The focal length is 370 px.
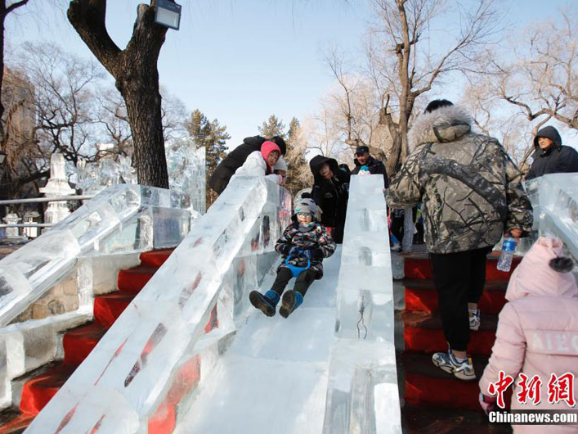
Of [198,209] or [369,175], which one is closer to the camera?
[369,175]

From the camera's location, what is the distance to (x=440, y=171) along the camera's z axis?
227cm

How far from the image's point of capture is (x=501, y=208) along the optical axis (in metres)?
2.21

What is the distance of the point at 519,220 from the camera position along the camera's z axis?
2277mm

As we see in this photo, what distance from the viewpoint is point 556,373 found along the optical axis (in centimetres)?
150

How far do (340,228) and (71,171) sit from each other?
2923cm

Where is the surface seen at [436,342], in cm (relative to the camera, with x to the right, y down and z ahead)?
(103, 88, 259)

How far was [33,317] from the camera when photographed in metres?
2.88

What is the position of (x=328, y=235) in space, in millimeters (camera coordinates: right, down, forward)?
(392, 184, 3700)

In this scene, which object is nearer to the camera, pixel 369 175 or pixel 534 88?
pixel 369 175

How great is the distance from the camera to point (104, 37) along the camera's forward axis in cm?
581

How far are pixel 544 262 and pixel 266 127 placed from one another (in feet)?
164

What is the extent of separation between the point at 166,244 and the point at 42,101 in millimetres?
26773

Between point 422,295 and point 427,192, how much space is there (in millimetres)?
1110

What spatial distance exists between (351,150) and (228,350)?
914 inches

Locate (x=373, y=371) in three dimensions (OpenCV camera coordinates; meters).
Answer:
(0.41, 0.75, 1.80)

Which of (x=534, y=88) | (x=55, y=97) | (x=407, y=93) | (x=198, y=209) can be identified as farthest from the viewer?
(x=55, y=97)

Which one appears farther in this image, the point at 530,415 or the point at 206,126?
the point at 206,126

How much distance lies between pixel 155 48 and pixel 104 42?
781 mm

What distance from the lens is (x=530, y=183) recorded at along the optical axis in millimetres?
3832

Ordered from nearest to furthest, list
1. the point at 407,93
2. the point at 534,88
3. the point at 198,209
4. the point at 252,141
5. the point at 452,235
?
the point at 452,235 → the point at 252,141 → the point at 198,209 → the point at 407,93 → the point at 534,88

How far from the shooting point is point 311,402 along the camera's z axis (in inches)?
82.2

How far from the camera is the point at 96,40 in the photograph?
576 centimetres
